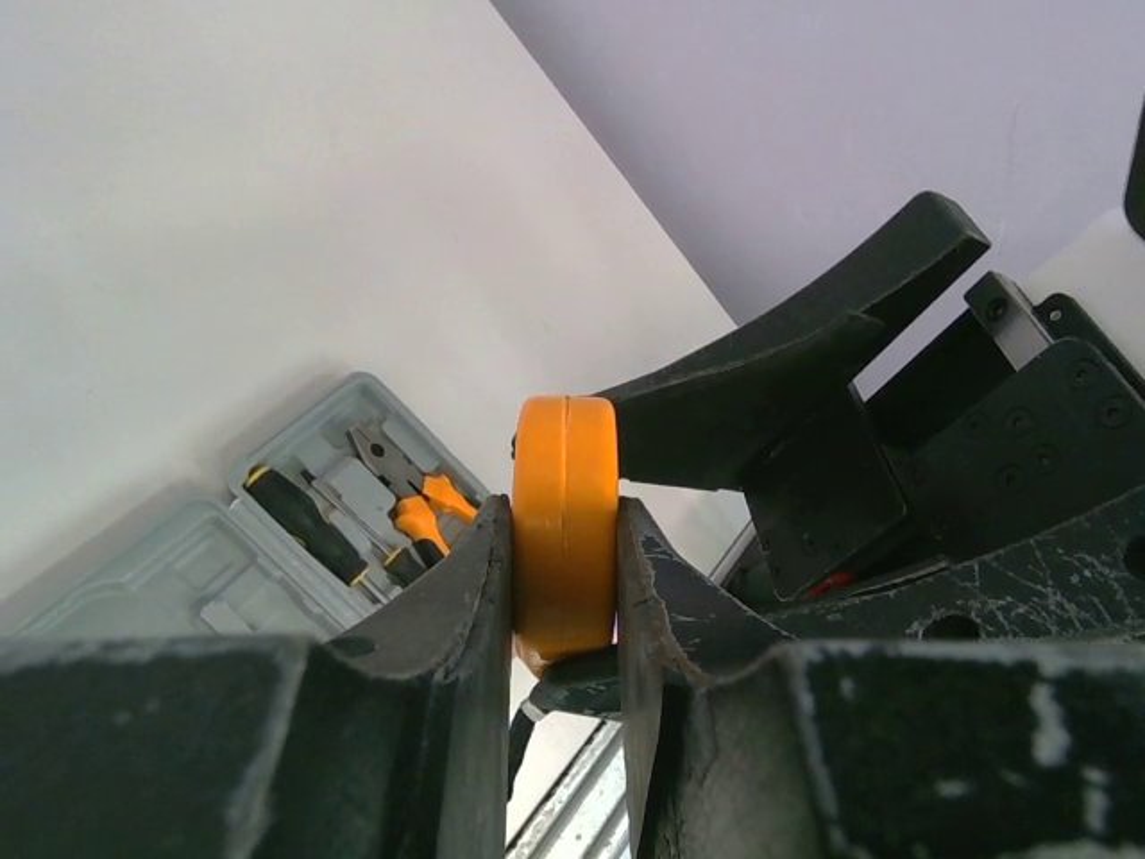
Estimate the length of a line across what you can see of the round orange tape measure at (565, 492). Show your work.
Real size: about 5.3 cm
Edges: (565, 398), (565, 655)
Size in pixels = 655 - 398 = 257 px
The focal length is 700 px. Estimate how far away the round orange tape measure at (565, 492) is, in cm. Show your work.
Depth = focal length * real size / size in pixels = 700 * 5.3 / 257 = 14.4 cm
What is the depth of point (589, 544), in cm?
13.2
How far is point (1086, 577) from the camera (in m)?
0.116
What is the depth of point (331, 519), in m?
0.412
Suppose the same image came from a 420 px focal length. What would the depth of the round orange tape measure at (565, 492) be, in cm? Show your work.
Depth = focal length * real size / size in pixels = 420 * 5.3 / 257 = 8.7 cm
